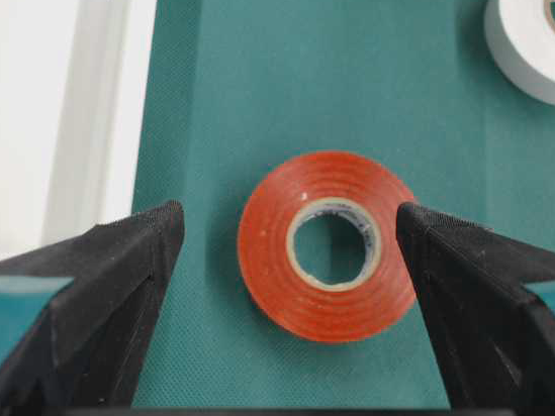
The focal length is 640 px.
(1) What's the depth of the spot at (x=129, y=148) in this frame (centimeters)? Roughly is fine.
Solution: 23 centimeters.
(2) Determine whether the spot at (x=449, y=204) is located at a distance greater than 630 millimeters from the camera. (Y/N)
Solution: N.
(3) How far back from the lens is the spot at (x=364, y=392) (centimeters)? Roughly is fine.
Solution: 25 centimeters.
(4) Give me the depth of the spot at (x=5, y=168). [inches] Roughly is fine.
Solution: 10 inches.
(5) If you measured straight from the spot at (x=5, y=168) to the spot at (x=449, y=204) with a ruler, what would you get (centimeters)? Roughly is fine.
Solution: 18 centimeters.
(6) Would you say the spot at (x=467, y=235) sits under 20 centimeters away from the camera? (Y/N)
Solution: Y.
